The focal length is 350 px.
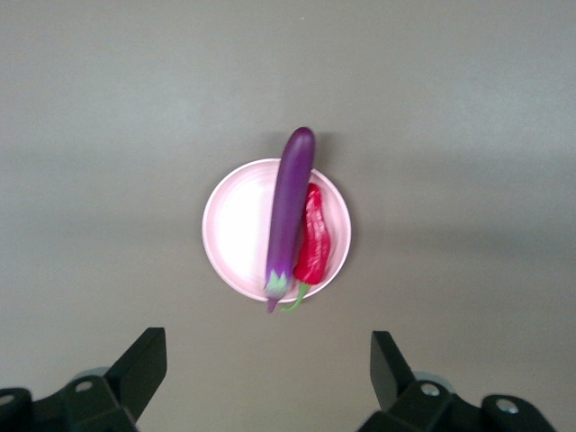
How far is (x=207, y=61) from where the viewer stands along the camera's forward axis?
44.6cm

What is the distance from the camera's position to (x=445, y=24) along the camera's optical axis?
0.413 metres

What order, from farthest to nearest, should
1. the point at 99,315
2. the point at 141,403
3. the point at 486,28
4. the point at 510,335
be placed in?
the point at 99,315 > the point at 510,335 > the point at 486,28 > the point at 141,403

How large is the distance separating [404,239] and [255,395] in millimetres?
339

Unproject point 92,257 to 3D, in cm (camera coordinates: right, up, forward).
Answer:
(-30.1, -5.8, 52.5)

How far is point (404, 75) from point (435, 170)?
0.414 feet

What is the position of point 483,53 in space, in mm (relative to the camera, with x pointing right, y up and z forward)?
(232, 200, 416)

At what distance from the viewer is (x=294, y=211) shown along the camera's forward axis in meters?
0.422

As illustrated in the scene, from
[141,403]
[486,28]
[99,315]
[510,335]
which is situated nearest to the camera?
[141,403]

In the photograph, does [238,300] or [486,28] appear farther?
[238,300]

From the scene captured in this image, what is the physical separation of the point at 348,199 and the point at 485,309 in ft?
0.821

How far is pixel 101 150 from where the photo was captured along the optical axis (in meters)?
0.486

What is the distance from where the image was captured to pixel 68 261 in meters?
0.530

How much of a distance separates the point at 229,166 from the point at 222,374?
1.074 feet

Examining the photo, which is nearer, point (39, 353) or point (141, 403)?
point (141, 403)

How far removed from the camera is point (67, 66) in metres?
0.463

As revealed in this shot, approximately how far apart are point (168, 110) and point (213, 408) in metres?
0.468

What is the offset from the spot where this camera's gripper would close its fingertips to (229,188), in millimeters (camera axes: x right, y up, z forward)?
(-72, 104, 303)

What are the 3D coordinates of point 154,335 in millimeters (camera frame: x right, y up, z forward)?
(-55, -47, 141)

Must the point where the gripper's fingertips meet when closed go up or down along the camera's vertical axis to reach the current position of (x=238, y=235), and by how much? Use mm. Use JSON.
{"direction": "up", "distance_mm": 41}

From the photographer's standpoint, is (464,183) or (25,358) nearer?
(464,183)

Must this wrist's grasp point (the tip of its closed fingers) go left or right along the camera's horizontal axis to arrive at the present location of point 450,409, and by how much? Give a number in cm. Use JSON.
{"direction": "right", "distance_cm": 5.6}

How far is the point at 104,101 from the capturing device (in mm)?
469

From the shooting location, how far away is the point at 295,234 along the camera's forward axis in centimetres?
43.7

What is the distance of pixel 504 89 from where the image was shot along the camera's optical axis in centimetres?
42.3

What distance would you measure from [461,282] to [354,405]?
0.253 m

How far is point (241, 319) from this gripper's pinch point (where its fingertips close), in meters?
0.377
